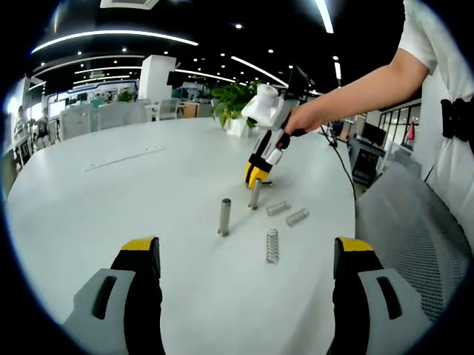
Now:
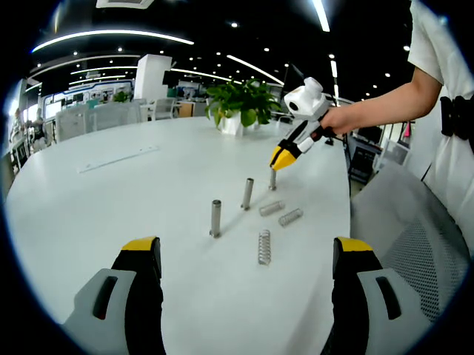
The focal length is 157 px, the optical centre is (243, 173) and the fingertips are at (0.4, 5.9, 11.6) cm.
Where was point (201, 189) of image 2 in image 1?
[205, 190]
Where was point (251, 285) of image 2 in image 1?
[259, 283]
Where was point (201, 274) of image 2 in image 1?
[209, 273]
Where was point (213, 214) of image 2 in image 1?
[222, 212]
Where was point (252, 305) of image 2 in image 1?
[260, 303]
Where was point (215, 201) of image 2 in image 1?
[225, 200]
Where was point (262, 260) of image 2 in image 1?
[270, 258]
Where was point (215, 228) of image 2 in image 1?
[224, 226]
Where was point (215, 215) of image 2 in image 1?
[225, 214]
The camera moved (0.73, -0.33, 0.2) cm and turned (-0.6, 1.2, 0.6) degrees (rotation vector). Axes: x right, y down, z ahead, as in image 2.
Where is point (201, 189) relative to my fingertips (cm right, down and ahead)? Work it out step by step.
Same point in image 1: (205, 190)
Lens distortion: small
Without the rotation = (205, 190) rotated by (0.6, -1.2, -0.6) degrees = (202, 189)
Parallax in x = 202 - 201 = 1 px, too small to triangulate
Estimated depth ≈ 30.4 cm
Right of the camera ≈ -8.4 cm
Down from the camera ≈ 3.2 cm
From the fingertips = (right, down, depth) - fingertips = (-8.4, 3.2, 30.4) - (0.4, 5.9, 11.6) = (-8.8, -2.7, 18.8) cm
Would closing now pinch that exact spot? no
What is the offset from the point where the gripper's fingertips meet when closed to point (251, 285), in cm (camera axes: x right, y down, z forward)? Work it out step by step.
Same point in image 1: (259, 283)
Lens distortion: too large to triangulate
Estimated depth ≈ 14.6 cm
Right of the camera ≈ 0.9 cm
Down from the camera ≈ 12.8 cm
From the fingertips = (right, down, depth) - fingertips = (0.9, 12.8, 14.6) - (0.4, 5.9, 11.6) = (0.5, 6.9, 3.0) cm
Would closing now pinch that exact spot? no
